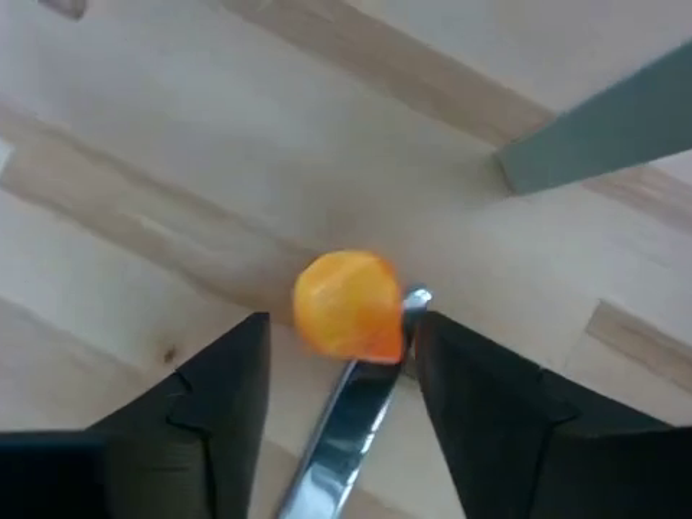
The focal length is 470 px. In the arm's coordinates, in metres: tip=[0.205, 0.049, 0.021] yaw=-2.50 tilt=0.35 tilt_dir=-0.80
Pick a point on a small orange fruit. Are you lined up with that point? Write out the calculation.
Small orange fruit: at (345, 300)
Going straight down, the gripper lands at: (352, 330)
Error right in the image ≈ -0.002 m
Error up in the image ≈ 0.008 m
Image right, in the arm's axes = (cos(yaw), sin(yaw)) = (cos(-2.50), sin(-2.50)) = (-0.801, -0.598)
Image up, in the arm's axes = (-sin(yaw), cos(yaw)) = (0.598, -0.801)
Move = error right × image right + error up × image up = -0.002 × (-0.801, -0.598) + 0.008 × (0.598, -0.801) = (0.006, -0.005) m
New position = tip + move = (0.205, 0.049) + (0.006, -0.005) = (0.211, 0.044) m
Length of the move = √(0.006² + (-0.005)²) = 0.008 m
Lined up (within 0.02 m)? 0.008 < 0.02, so yes
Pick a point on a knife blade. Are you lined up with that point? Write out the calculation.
Knife blade: at (352, 411)
Going straight down, the gripper lands at: (352, 330)
Error right in the image ≈ 0.001 m
Error up in the image ≈ -0.028 m
Image right, in the arm's axes = (cos(yaw), sin(yaw)) = (cos(-2.50), sin(-2.50)) = (-0.801, -0.598)
Image up, in the arm's axes = (-sin(yaw), cos(yaw)) = (0.598, -0.801)
Move = error right × image right + error up × image up = 0.001 × (-0.801, -0.598) + (-0.028) × (0.598, -0.801) = (-0.018, 0.022) m
New position = tip + move = (0.205, 0.049) + (-0.018, 0.022) = (0.187, 0.071) m
Length of the move = √((-0.018)² + 0.022²) = 0.028 m
Lined up (within 0.02 m)? 0.028 ≥ 0.02, so no
